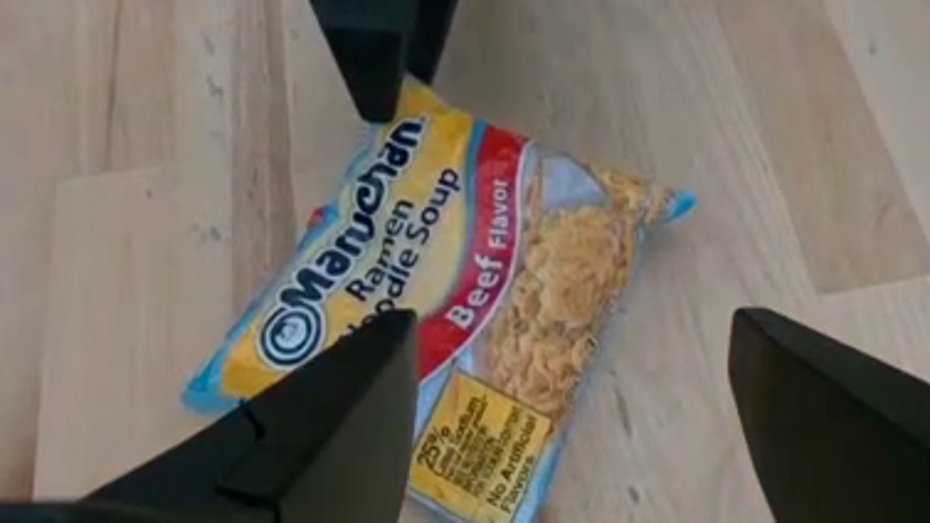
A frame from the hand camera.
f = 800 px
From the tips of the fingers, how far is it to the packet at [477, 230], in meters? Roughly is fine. Something like 0.15 m.
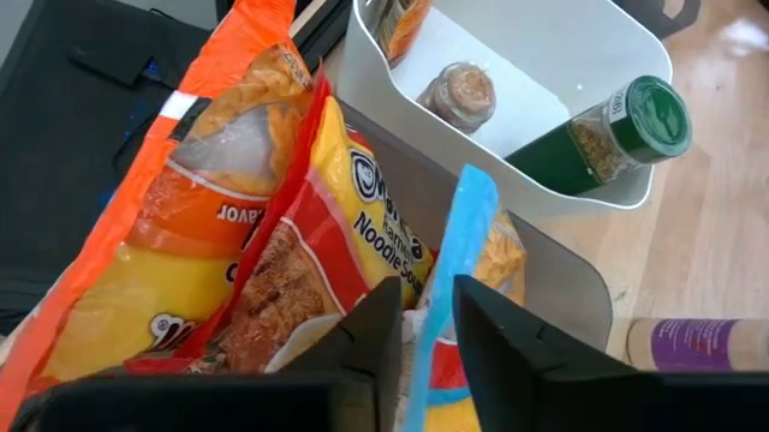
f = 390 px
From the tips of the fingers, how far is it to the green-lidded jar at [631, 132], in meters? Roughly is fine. Something like 0.15 m.
